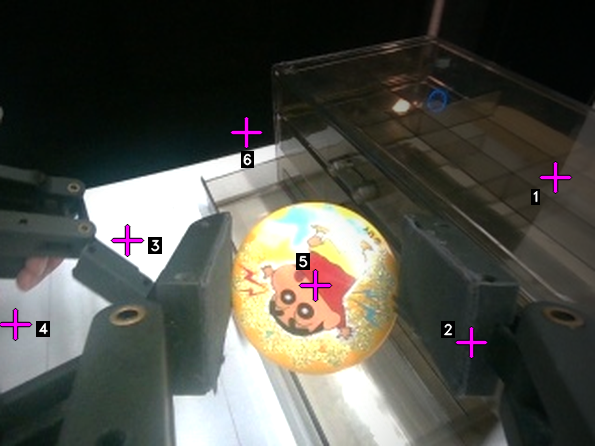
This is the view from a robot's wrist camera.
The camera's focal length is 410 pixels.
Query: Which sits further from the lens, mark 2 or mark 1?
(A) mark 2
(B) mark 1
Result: B
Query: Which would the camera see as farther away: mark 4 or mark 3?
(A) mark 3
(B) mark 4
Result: A
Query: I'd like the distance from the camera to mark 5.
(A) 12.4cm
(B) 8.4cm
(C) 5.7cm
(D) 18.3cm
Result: B
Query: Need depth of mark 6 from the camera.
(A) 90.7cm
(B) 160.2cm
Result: A
